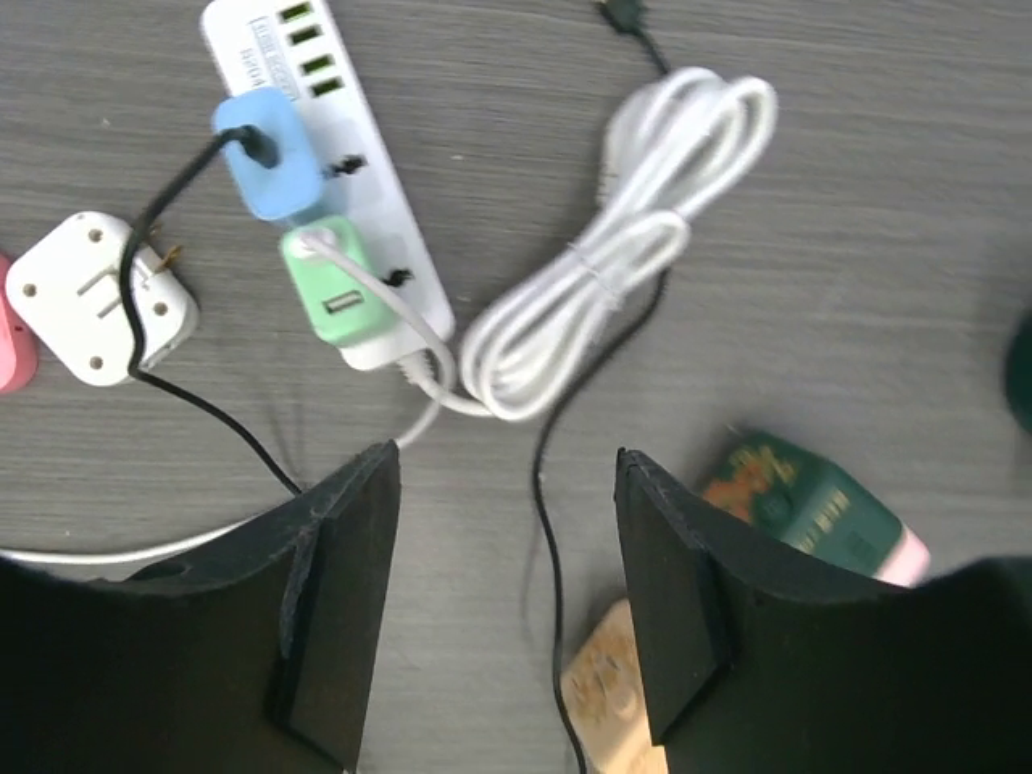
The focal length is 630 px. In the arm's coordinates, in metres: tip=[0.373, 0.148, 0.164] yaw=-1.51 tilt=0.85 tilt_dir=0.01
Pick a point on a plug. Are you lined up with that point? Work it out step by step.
Plug: pixel (345, 313)
Going straight down, the gripper lands at: (495, 419)
Gap right in the image ~ -0.052 m
Gap up in the image ~ 0.040 m
Image right, in the arm's axes = (cos(yaw), sin(yaw)) = (cos(-1.51), sin(-1.51)) = (0.061, -0.998)
Image up, in the arm's axes = (-sin(yaw), cos(yaw)) = (0.998, 0.061)
Move = gap right * image right + gap up * image up = -0.052 * (0.061, -0.998) + 0.040 * (0.998, 0.061) = (0.037, 0.054) m
Target = tip + move = (0.373, 0.148) + (0.037, 0.054) = (0.410, 0.202) m
Distance to move = sqrt(0.037**2 + 0.054**2) = 0.065 m
Lined up (within 0.02 m)? 0.065 >= 0.02, so no
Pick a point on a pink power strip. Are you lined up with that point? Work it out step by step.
Pink power strip: pixel (20, 362)
Going straight down, the gripper lands at: (495, 419)
Gap right in the image ~ -0.203 m
Gap up in the image ~ 0.024 m
Image right, in the arm's axes = (cos(yaw), sin(yaw)) = (cos(-1.51), sin(-1.51)) = (0.061, -0.998)
Image up, in the arm's axes = (-sin(yaw), cos(yaw)) = (0.998, 0.061)
Move = gap right * image right + gap up * image up = -0.203 * (0.061, -0.998) + 0.024 * (0.998, 0.061) = (0.012, 0.204) m
Target = tip + move = (0.373, 0.148) + (0.012, 0.204) = (0.385, 0.352) m
Distance to move = sqrt(0.012**2 + 0.204**2) = 0.204 m
Lined up (within 0.02 m)? 0.204 >= 0.02, so no
